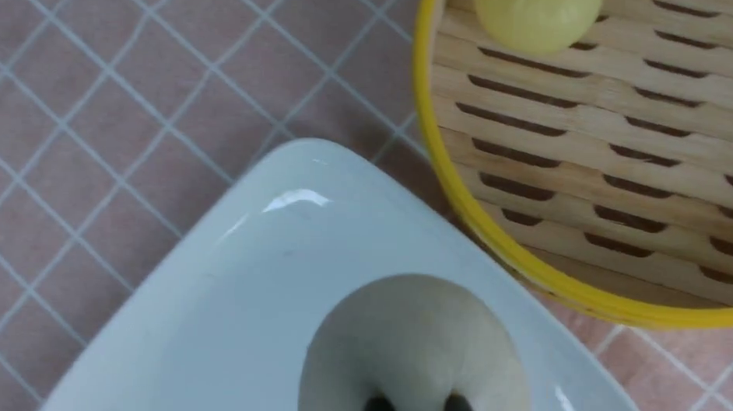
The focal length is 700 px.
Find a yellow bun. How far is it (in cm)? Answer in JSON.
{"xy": [536, 9], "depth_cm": 29.9}
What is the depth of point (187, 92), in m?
0.390
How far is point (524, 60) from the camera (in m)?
0.336
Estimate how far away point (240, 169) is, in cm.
38.0
